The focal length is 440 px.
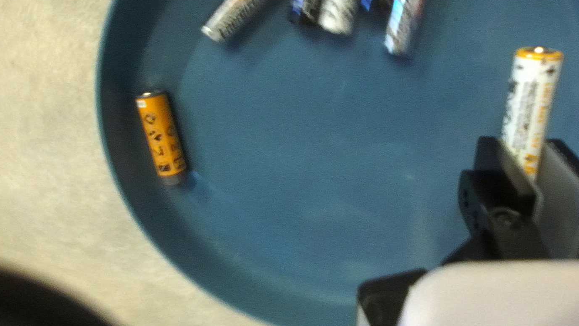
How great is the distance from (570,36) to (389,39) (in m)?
0.085

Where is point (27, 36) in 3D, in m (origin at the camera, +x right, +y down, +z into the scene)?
(-0.129, -0.063, 0.227)

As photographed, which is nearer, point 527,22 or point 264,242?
point 527,22

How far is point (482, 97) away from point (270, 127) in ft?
0.353

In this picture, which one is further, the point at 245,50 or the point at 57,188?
the point at 57,188

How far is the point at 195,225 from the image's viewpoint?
25.8 centimetres

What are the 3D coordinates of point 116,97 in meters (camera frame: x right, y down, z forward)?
(-0.082, -0.031, 0.217)

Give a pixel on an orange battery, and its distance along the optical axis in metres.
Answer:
(160, 137), 0.224 metres

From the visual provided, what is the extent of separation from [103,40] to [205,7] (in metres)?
0.047

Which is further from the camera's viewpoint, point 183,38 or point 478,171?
point 183,38

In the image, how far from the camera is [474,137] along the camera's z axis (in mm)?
221

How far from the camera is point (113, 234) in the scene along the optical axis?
0.897 ft

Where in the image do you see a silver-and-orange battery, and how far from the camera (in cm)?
(242, 2), 19.3 cm

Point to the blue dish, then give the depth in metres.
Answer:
(308, 166), 0.238 metres

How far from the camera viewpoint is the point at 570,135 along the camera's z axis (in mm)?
213

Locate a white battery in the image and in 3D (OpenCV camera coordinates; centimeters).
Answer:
[531,103], at (7.4, -1.8, 12.9)

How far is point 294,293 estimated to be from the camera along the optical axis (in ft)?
0.886

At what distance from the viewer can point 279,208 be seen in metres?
0.251

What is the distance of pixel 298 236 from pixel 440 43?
131mm

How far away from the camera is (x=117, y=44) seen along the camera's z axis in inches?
8.05

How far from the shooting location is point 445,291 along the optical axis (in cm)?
7.3
